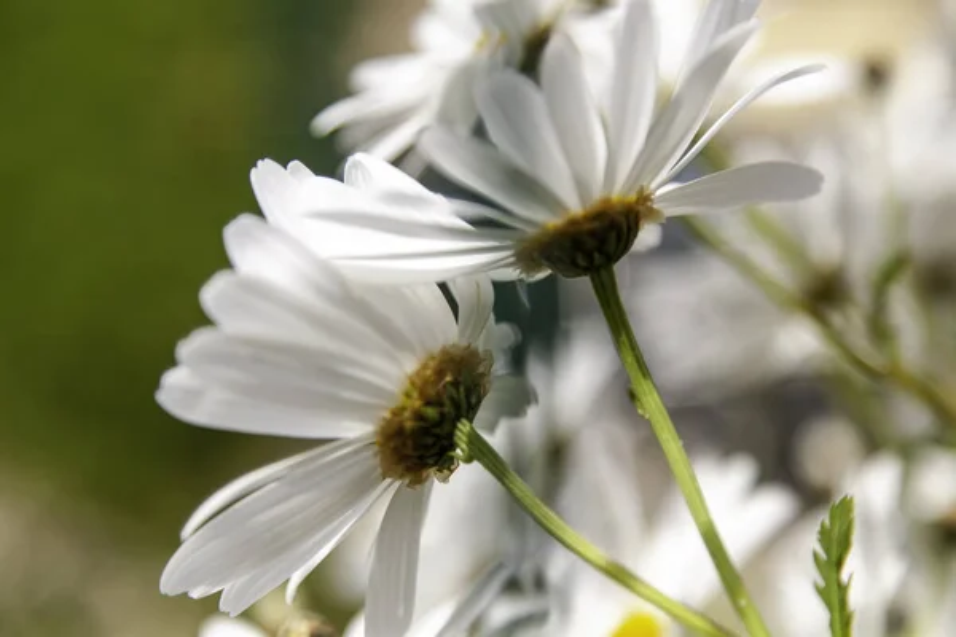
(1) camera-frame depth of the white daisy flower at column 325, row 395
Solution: 0.174 meters.
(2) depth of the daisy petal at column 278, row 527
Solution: 0.175 meters.
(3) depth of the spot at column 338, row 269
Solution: 0.169 meters.
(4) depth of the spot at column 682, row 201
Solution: 0.177 meters.
